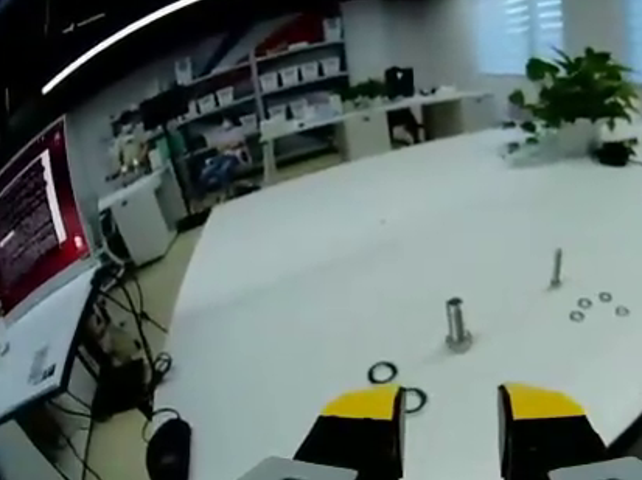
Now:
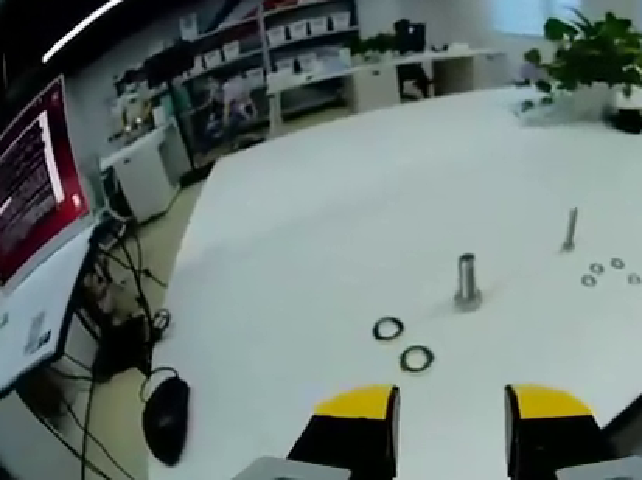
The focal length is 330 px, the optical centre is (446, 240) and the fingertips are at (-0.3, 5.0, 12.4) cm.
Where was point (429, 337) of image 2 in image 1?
[423, 380]
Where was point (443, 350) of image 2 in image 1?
[437, 391]
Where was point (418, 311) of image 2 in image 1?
[411, 355]
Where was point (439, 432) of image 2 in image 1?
[436, 470]
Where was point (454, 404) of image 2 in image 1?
[449, 442]
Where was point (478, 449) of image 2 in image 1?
out of view
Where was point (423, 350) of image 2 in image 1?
[417, 392]
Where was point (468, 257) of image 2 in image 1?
[456, 301]
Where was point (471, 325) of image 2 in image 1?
[463, 366]
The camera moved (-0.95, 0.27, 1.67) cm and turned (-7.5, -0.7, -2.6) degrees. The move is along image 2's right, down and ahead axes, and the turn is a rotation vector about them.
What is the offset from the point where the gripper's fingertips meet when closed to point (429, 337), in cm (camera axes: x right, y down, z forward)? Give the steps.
Match in image 1: (423, 380)
Lens distortion: small
Corrected for the turn = (423, 380) rotated by (7.5, 0.7, 2.6) degrees = (423, 330)
Shift in y = 330 - 337 = -7 px, too small to triangulate
Estimated depth ≈ 34.5 cm
Right of the camera ≈ -1.8 cm
Down from the camera ≈ 10.5 cm
Offset = (right, down, depth) - fingertips = (-1.8, 10.5, 34.5) - (-0.3, 5.0, 12.4) = (-1.5, 5.5, 22.1) cm
Between the fingers? no
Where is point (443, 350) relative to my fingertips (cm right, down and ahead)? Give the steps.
Match in image 1: (437, 391)
Lens distortion: small
Corrected for the turn = (437, 391) rotated by (7.5, 0.7, 2.6) degrees = (436, 341)
Shift in y = 341 - 350 = -9 px, too small to triangulate
Estimated depth ≈ 33.1 cm
Right of the camera ≈ -0.3 cm
Down from the camera ≈ 11.5 cm
Offset = (right, down, depth) - fingertips = (-0.3, 11.5, 33.1) - (-0.3, 5.0, 12.4) = (0.0, 6.5, 20.7) cm
Between the fingers? no
